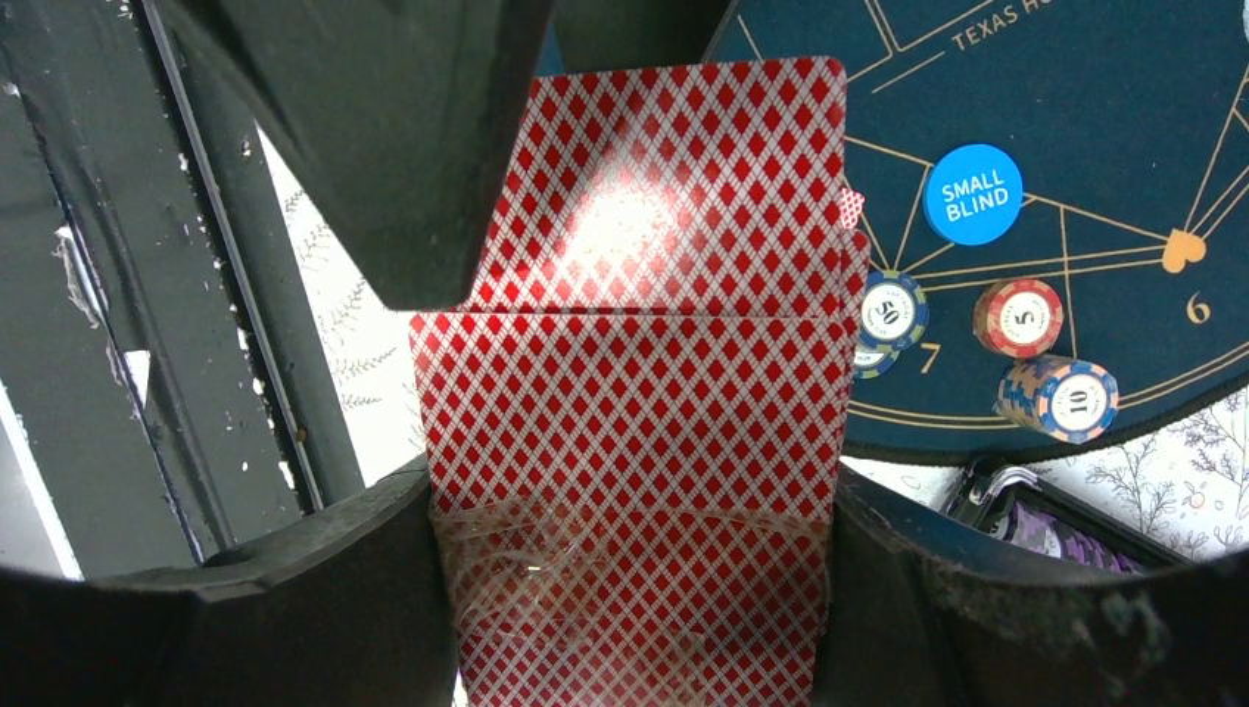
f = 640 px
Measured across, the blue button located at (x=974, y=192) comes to 0.051 m.
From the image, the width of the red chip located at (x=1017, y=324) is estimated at 0.044 m.
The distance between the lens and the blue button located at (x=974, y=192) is 0.321 m.
